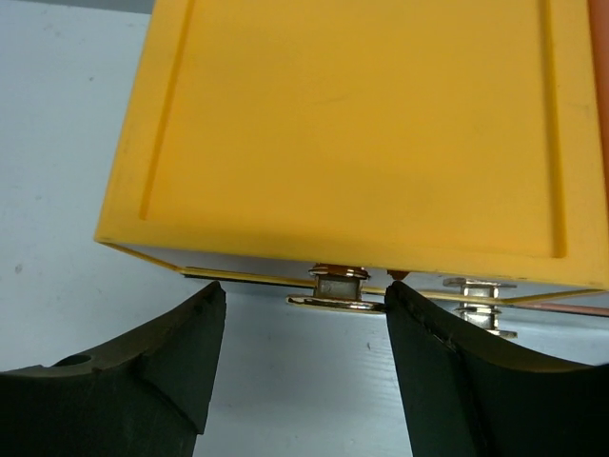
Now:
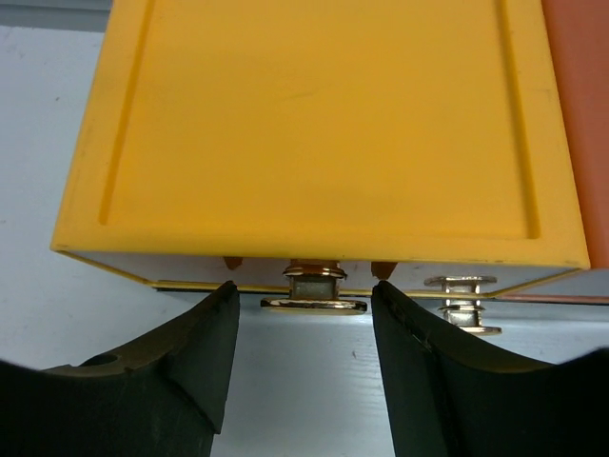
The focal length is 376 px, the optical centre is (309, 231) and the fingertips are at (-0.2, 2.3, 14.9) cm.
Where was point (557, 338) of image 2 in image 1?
[572, 343]
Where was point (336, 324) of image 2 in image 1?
[353, 316]
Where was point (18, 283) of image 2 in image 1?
[52, 257]
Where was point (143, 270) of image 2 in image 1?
[174, 259]
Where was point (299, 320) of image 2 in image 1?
[318, 311]
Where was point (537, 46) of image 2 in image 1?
[579, 58]
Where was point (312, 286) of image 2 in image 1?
[336, 285]
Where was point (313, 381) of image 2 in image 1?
[327, 368]
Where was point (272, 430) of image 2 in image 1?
[284, 411]
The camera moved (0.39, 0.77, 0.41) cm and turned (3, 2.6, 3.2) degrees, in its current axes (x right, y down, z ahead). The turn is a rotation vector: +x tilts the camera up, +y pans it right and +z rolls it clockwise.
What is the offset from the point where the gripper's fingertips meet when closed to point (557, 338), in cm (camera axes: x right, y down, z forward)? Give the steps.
In image 1: (572, 343)
Lens distortion: small
With the camera's turn undone = (572, 343) rotated by (-3, -2.6, -3.2) degrees = (557, 347)
Disparity in y = 347 − 338 = 9 px, too small to triangulate
Depth by eye ≈ 24.5 cm
Right of the camera ≈ 16.4 cm
Down from the camera ≈ 7.1 cm
From the fingertips = (right, down, depth) − fingertips = (16.4, 7.1, 24.5) − (-0.2, 2.3, 14.9) = (16.6, 4.8, 9.6) cm
If I closed now, would that point be between the fingertips? no
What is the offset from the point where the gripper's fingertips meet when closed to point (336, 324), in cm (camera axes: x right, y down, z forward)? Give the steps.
In image 1: (353, 316)
Lens distortion: small
With the camera's turn undone = (353, 316) rotated by (-3, -2.6, -3.2) degrees = (342, 334)
Disparity in y = 334 − 324 = 10 px
Pixels from centre = 334 − 231 = 103 px
Depth = (focal length × move down − pixels from centre × move ahead) / disparity = (376 × 0.77 − 103 × 0.41) / 10 = (289.52 − 42.23) / 10 = 247.29 / 10 = 24.7 cm
Right of the camera = (x − centre x) × depth / focal length = (336 − 309) × 24.7 / 376 = 1.8 cm
Down from the camera = (y − centre y) × depth / focal length = (324 − 231) × 24.7 / 376 = 6.1 cm
From the fingertips = (right, down, depth) − fingertips = (1.8, 6.1, 24.7) − (-0.2, 2.3, 14.9) = (2.0, 3.8, 9.8) cm
If I closed now, would that point be between the fingertips? no
